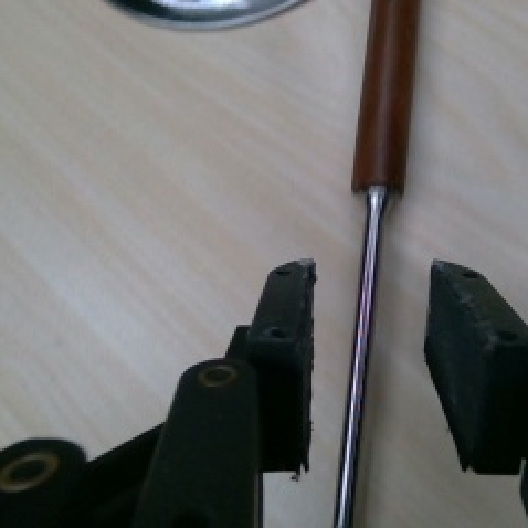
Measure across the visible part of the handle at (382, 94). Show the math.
Physical size ≈ 1.6 cm
Edges: (364, 93), (412, 97)
Size in pixels = √((412 - 364)² + (97 - 93)²) = 48 px
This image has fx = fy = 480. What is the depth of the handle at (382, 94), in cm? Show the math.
Depth = focal length × physical size / size in pixels = 480 × 1.6 / 48 = 16.0 cm
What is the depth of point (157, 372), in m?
0.17
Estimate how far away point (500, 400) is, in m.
0.07
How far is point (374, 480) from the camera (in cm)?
14.9
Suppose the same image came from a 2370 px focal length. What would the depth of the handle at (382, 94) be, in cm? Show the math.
Depth = focal length × physical size / size in pixels = 2370 × 1.6 / 48 = 79.0 cm
